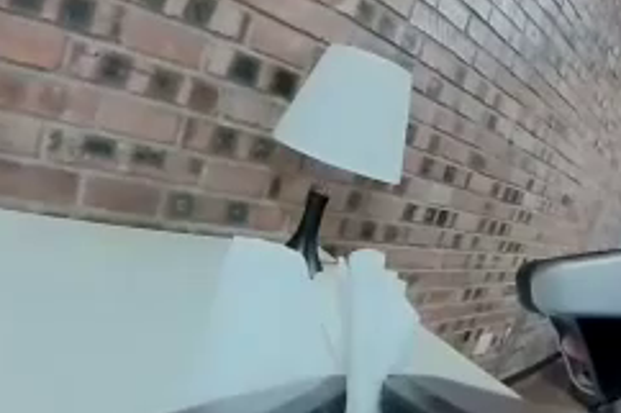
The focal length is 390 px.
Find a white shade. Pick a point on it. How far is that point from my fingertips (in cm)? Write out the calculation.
Where the fingertips would meet: pixel (381, 361), depth ≈ 11.0 cm
White shade: pixel (350, 111), depth ≈ 54.3 cm
Forward = object depth − fingertip depth = 54.3 − 11.0 = 43.3 cm
Right of the fingertips ≈ -1.5 cm
Down from the fingertips ≈ -15.4 cm
Total distance = √(forward² + right² + down²) = √(43.3² + (-1.5)² + (-15.4)²) = 46.0 cm
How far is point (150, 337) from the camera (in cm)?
33.8
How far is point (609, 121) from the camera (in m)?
1.70
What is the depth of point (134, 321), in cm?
35.0
